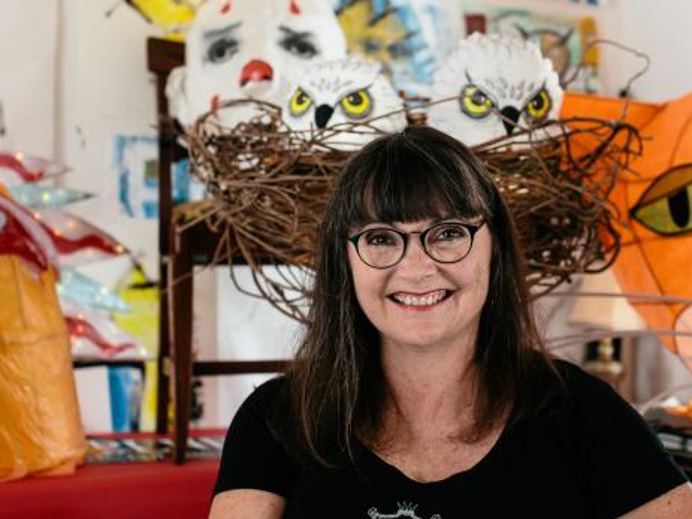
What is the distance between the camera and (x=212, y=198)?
1.13 m

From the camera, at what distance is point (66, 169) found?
1.42 metres

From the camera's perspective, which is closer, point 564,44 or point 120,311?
point 120,311

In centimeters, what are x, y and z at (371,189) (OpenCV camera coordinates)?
(2, -6, 89)

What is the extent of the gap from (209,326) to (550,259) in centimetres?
88

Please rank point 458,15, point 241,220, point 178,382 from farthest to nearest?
1. point 458,15
2. point 178,382
3. point 241,220

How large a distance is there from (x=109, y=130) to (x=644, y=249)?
0.99 metres

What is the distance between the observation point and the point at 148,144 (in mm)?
1822

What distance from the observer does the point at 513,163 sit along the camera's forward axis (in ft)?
3.35

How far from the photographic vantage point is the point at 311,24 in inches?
51.1

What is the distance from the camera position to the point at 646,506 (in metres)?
0.85

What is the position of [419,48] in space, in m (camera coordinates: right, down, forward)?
(0.15, -0.42, 2.03)

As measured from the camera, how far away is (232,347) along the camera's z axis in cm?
184

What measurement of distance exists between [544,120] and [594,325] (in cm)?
104

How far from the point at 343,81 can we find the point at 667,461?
0.48 m

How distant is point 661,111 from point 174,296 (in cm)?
64

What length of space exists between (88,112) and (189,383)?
71 cm

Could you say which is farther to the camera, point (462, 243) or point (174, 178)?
point (174, 178)

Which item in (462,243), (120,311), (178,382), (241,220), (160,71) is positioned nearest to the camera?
(462,243)

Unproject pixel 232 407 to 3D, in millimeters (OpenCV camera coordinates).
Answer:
(-201, 264, 1842)

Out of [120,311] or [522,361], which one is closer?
[522,361]

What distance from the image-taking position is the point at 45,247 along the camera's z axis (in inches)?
49.0

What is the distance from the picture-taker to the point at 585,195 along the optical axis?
3.40 feet
